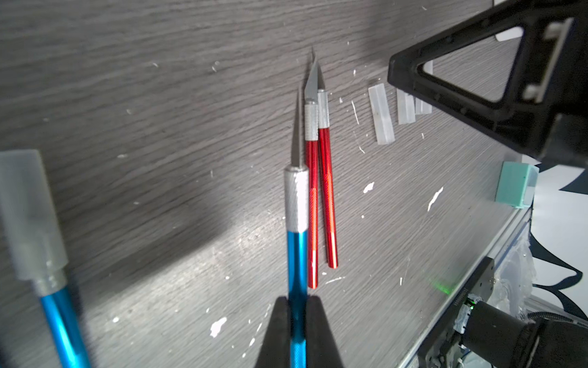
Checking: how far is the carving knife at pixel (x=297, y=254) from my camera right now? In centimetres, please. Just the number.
8.0
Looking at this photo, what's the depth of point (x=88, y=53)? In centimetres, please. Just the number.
8.3
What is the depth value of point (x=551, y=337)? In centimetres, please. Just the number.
25.0
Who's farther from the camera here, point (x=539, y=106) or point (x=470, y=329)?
point (x=470, y=329)
